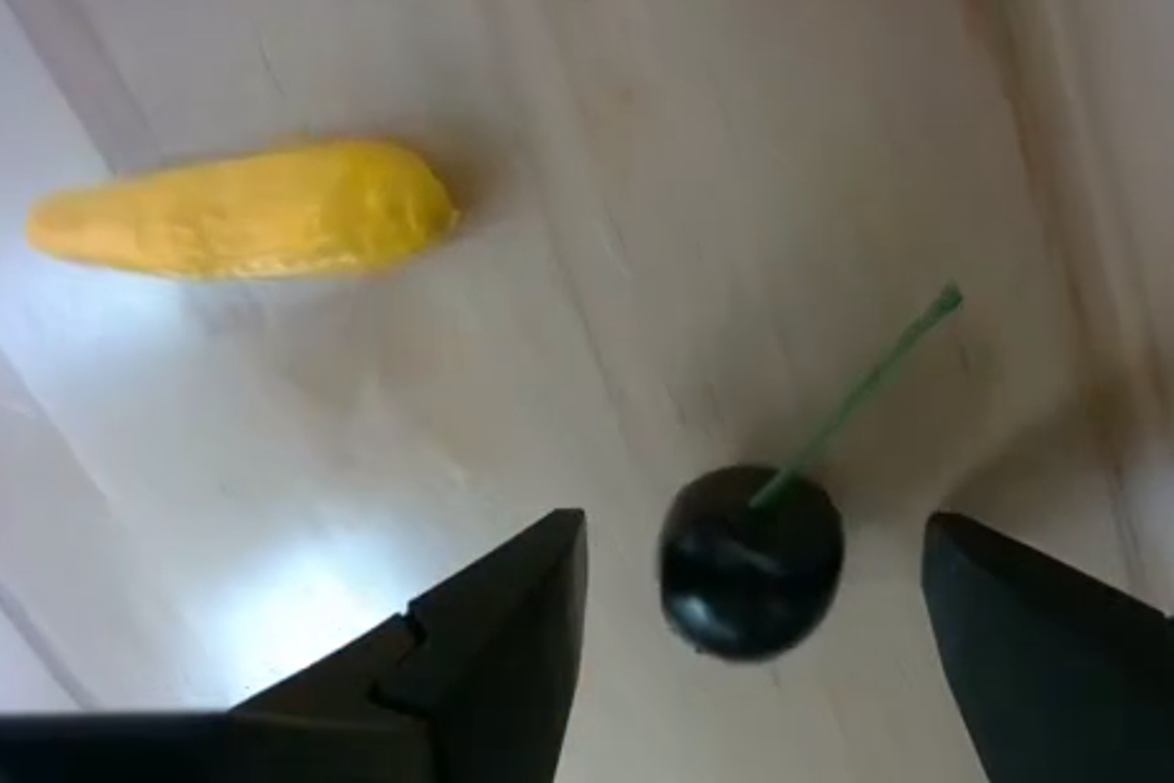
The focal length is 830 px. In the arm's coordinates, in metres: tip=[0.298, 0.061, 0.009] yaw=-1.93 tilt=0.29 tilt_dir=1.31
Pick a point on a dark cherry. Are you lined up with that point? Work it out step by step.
Dark cherry: at (750, 560)
Going straight down, the gripper lands at: (759, 546)
Offset right in the image ≈ 0.000 m
Offset up in the image ≈ 0.002 m
Image right, in the arm's axes = (cos(yaw), sin(yaw)) = (cos(-1.93), sin(-1.93)) = (-0.352, -0.936)
Image up, in the arm's axes = (-sin(yaw), cos(yaw)) = (0.936, -0.352)
Move = offset right × image right + offset up × image up = 0.000 × (-0.352, -0.936) + 0.002 × (0.936, -0.352) = (0.002, -0.001) m
Target = tip + move = (0.298, 0.061) + (0.002, -0.001) = (0.300, 0.060) m
Length of the move = √(0.002² + (-0.001)²) = 0.002 m
Lined up (within 0.02 m)? 0.002 < 0.02, so yes
